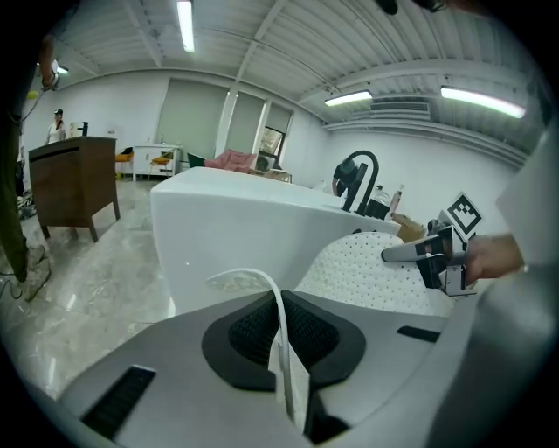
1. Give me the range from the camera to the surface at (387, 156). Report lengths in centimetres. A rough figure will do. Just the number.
244
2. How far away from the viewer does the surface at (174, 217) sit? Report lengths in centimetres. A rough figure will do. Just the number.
22
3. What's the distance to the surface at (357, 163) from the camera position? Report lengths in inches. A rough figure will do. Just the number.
124
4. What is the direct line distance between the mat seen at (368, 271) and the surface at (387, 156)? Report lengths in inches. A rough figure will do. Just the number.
148
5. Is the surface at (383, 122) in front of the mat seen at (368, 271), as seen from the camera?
no
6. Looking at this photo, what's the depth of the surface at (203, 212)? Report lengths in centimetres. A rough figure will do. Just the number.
24
